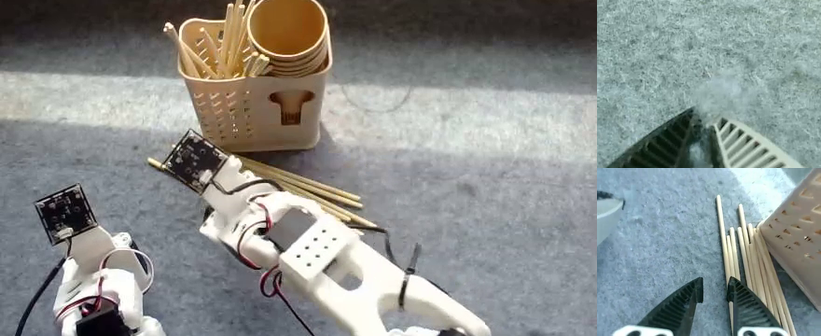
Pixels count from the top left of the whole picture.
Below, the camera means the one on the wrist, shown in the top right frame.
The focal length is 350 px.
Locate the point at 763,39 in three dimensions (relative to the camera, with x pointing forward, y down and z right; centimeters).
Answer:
(17.2, -2.2, 2.7)

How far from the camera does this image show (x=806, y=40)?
6.74 inches

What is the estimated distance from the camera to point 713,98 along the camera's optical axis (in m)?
0.17

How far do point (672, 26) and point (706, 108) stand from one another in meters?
0.04

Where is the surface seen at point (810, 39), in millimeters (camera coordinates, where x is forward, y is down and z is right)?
(171, -22, 50)

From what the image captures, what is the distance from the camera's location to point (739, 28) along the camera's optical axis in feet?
0.57

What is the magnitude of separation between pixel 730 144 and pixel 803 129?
0.06 metres

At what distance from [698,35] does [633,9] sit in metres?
0.04

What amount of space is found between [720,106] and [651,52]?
0.04m

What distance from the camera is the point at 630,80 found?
0.556 ft

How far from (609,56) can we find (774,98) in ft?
0.27

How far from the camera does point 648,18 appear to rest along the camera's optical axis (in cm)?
17.8

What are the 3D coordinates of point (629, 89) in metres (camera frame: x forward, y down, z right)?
(0.168, 0.002, -0.037)

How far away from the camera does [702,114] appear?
156 millimetres

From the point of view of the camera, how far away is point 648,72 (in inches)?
6.69

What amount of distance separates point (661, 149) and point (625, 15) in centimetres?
9.2

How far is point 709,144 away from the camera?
0.416ft

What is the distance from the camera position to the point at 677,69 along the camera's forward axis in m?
0.17
